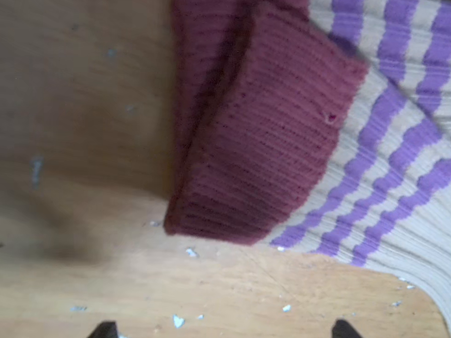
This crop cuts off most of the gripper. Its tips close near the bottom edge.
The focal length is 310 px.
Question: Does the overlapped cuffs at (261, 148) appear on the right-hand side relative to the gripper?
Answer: Yes

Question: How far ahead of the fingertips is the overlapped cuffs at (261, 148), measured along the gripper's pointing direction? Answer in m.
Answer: Roughly 0.030 m.

